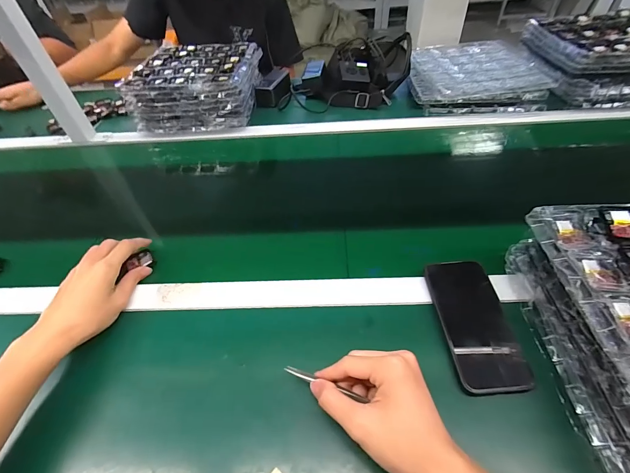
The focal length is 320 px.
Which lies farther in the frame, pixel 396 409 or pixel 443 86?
pixel 443 86

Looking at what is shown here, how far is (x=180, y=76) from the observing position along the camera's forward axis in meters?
0.705

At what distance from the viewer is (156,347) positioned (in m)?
0.389

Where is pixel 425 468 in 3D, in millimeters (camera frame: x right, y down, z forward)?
(87, 182, 247)

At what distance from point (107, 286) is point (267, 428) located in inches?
10.30

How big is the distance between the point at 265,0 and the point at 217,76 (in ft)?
1.748

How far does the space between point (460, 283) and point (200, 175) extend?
70.0 centimetres

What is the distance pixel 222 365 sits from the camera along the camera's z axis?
0.366 metres

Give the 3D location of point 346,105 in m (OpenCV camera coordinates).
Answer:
(0.080, -0.329, 0.792)

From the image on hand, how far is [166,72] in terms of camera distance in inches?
28.64

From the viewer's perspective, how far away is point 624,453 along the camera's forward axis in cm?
25.6

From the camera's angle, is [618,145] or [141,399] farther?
[618,145]

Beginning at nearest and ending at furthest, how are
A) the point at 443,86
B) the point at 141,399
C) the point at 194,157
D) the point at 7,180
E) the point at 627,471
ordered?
the point at 627,471 → the point at 141,399 → the point at 443,86 → the point at 194,157 → the point at 7,180

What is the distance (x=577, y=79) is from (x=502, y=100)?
0.515ft

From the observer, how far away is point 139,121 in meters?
0.728

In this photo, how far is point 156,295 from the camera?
17.09 inches

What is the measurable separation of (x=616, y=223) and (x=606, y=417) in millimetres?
205

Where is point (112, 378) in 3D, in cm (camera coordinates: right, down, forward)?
(-23.5, 16.4, 36.6)

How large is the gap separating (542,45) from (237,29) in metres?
0.902

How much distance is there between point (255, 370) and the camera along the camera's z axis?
35.8 cm

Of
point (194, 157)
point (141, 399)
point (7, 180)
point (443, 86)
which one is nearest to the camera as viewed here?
point (141, 399)

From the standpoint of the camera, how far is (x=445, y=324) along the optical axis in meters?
0.372

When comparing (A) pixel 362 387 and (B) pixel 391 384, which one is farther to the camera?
(A) pixel 362 387
